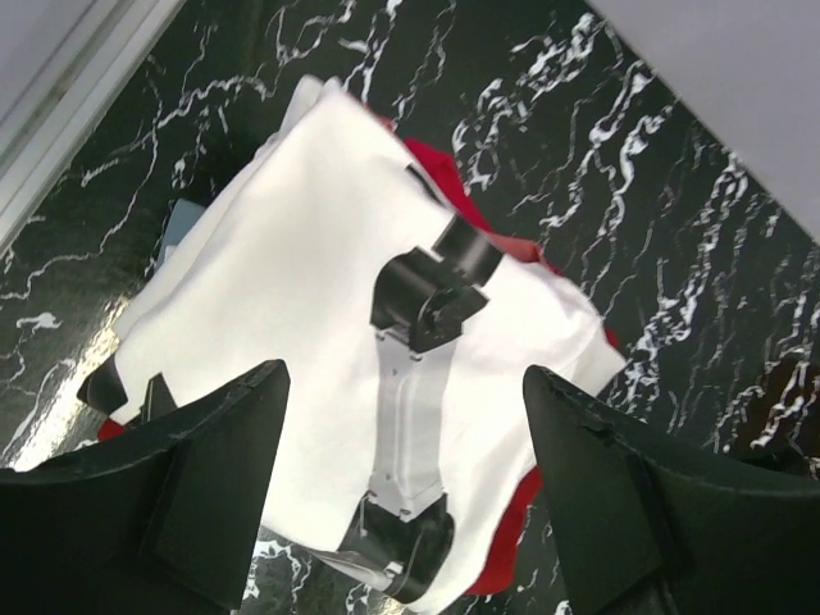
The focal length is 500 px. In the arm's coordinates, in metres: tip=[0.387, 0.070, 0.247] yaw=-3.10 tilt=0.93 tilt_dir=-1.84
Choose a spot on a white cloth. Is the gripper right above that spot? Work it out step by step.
White cloth: pixel (269, 281)
Spot straight below the gripper: (318, 348)
Error right in the picture ≈ -0.026 m
Error up in the picture ≈ 0.035 m
Picture right, in the arm's axes = (cos(yaw), sin(yaw)) = (cos(-3.10), sin(-3.10)) = (-0.999, -0.042)
Picture up, in the arm's axes = (-sin(yaw), cos(yaw)) = (0.042, -0.999)
Move = error right × picture right + error up × picture up = -0.026 × (-0.999, -0.042) + 0.035 × (0.042, -0.999) = (0.027, -0.034) m
New position = tip + move = (0.387, 0.070) + (0.027, -0.034) = (0.414, 0.036) m
Distance to move = √(0.027² + (-0.034)²) = 0.043 m
Lined up (within 0.02 m)? 0.043 ≥ 0.02, so no
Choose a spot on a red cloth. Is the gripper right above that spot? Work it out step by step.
Red cloth: pixel (496, 575)
Spot straight below the gripper: (318, 348)
Error right in the picture ≈ 0.131 m
Error up in the picture ≈ -0.160 m
Picture right, in the arm's axes = (cos(yaw), sin(yaw)) = (cos(-3.10), sin(-3.10)) = (-0.999, -0.042)
Picture up, in the arm's axes = (-sin(yaw), cos(yaw)) = (0.042, -0.999)
Move = error right × picture right + error up × picture up = 0.131 × (-0.999, -0.042) + (-0.160) × (0.042, -0.999) = (-0.138, 0.154) m
New position = tip + move = (0.387, 0.070) + (-0.138, 0.154) = (0.249, 0.224) m
Distance to move = √((-0.138)² + 0.154²) = 0.207 m
Lined up (within 0.02 m)? 0.207 ≥ 0.02, so no
